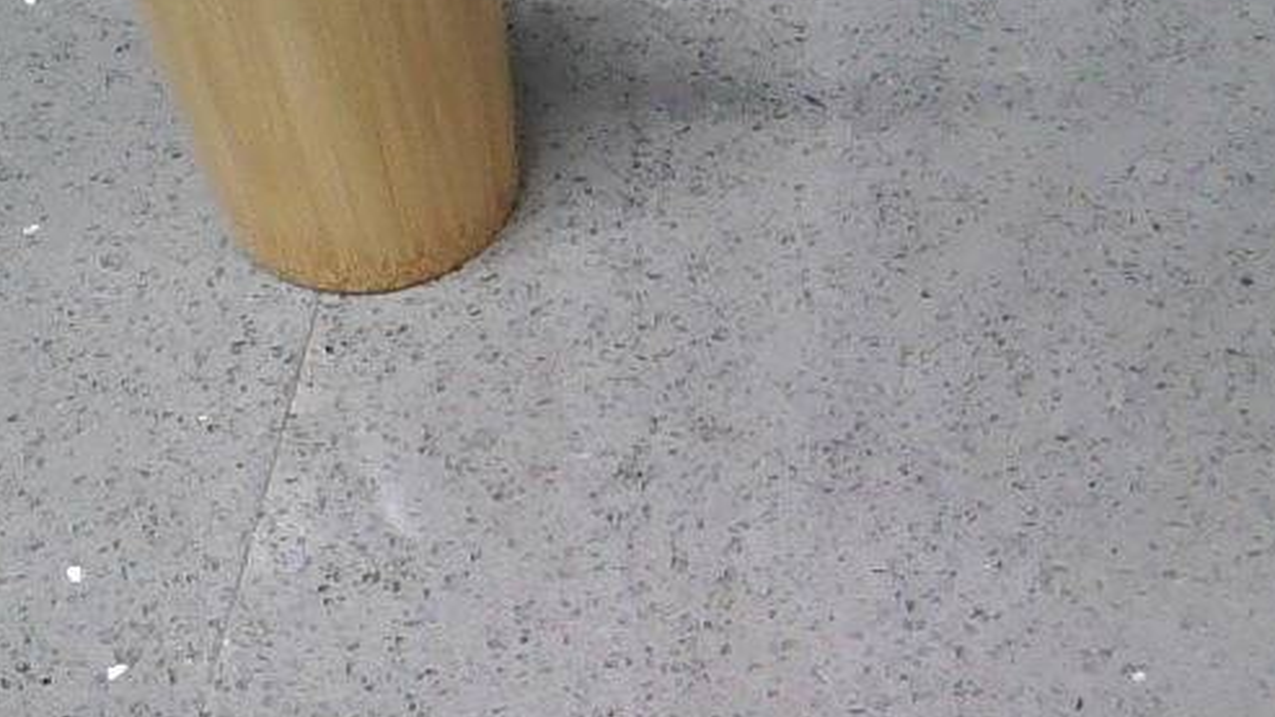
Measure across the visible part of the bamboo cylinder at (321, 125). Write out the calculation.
True size ~ 7.7 cm
Edges: (187, 125), (515, 125)
Size in pixels = 515 - 187 = 328 px
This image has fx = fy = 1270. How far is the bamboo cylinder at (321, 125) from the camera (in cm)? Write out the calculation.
Depth = focal length * true size / size in pixels = 1270 * 7.7 / 328 = 29.8 cm
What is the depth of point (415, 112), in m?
0.287
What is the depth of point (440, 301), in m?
0.328
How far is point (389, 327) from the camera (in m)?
0.324
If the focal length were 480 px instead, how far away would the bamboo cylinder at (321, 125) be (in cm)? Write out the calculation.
Depth = focal length * true size / size in pixels = 480 * 7.7 / 328 = 11.3 cm
